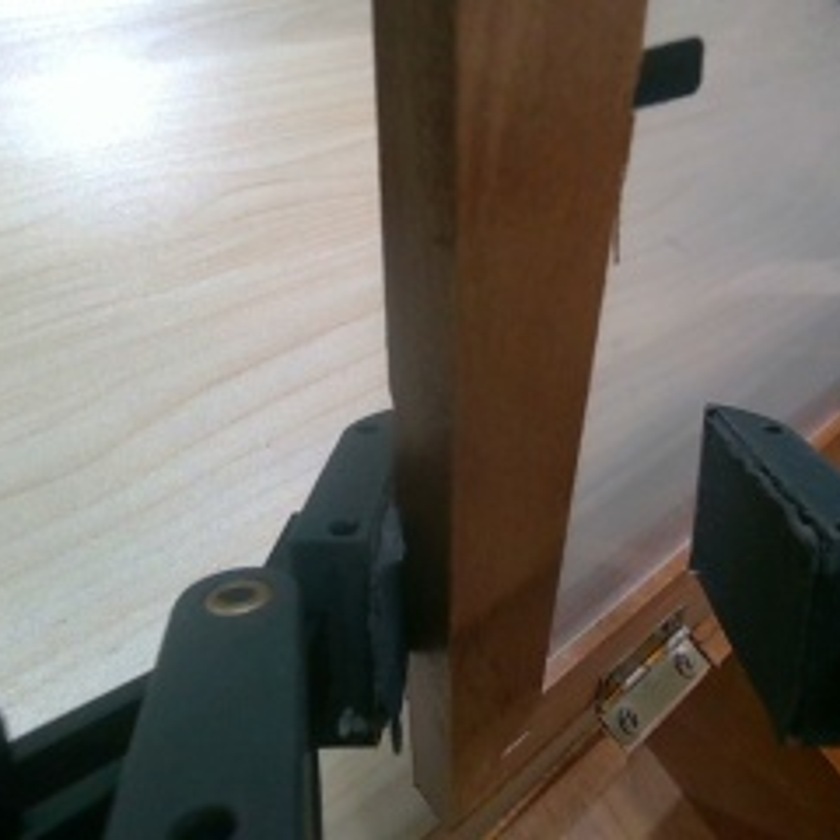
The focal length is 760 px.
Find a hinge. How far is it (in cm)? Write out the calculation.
Location: (645, 673)
Edge pixels: (604, 730), (696, 639)
Apparent size = √((696 − 604)² + (730 − 639)²) = 129 px
Actual size ≈ 2.1 cm
Depth = focal length × actual size / apparent size = 760 × 2.1 / 129 = 12.4 cm
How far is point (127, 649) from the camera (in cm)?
15.3
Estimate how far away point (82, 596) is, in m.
0.15
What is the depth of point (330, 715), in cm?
7.5
